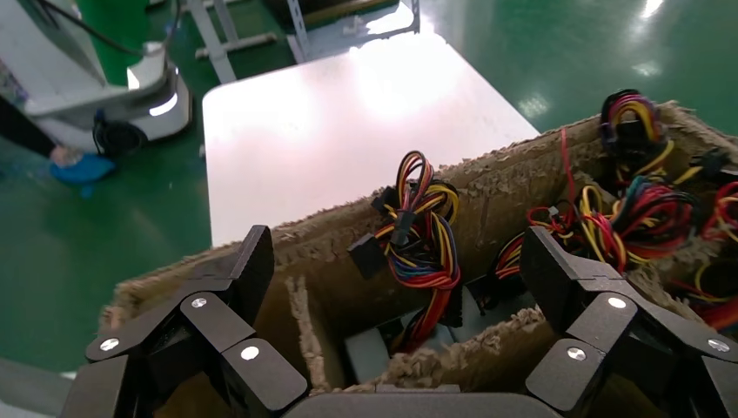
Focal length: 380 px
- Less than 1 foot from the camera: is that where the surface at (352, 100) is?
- No
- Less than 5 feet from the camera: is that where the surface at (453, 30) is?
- No
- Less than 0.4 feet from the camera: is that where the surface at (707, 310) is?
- No
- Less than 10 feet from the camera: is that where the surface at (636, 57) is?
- Yes
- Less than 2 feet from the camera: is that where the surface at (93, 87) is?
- No
